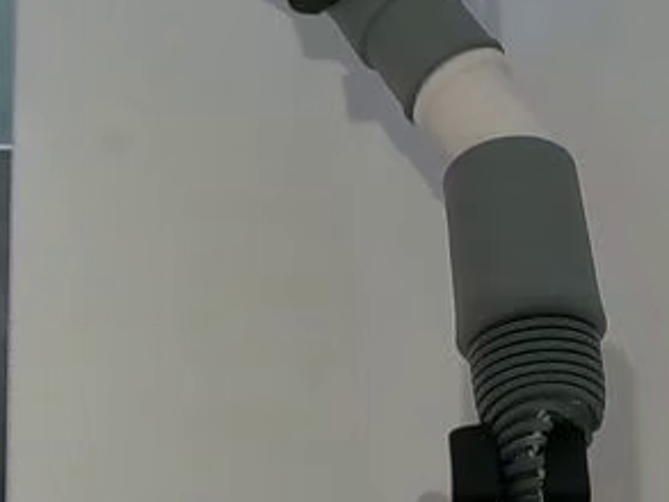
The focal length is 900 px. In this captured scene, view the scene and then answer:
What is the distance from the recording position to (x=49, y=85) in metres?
0.325

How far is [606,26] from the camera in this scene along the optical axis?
349mm

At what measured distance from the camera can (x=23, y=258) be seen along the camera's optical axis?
285 mm

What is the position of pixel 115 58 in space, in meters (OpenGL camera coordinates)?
(-0.074, 0.066, -0.333)

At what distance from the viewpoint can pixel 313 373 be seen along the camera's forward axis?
0.872ft

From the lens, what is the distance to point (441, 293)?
281 millimetres

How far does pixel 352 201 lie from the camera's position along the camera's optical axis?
300 millimetres

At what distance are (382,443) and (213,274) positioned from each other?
2.96 inches

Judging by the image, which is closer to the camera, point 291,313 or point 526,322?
point 526,322

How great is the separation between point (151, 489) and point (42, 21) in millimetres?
181

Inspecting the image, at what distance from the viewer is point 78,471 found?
0.246 m

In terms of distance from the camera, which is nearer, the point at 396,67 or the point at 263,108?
the point at 396,67

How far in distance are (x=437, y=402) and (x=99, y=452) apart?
9.4cm

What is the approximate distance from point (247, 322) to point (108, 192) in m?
0.065

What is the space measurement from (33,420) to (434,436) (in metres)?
0.109

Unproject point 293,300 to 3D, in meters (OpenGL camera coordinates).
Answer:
(-0.012, -0.015, -0.279)

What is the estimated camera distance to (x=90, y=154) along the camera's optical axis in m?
0.309

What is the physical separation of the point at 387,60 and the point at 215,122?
134 mm

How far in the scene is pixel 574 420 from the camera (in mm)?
156

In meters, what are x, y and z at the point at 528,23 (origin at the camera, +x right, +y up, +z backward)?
(0.076, 0.088, -0.349)

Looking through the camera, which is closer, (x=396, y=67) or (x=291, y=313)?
(x=396, y=67)
